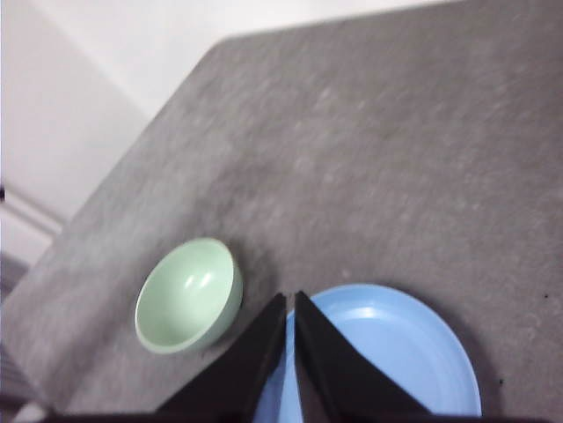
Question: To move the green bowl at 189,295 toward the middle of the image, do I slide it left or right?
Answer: right

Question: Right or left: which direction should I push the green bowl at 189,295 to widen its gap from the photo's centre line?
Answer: left

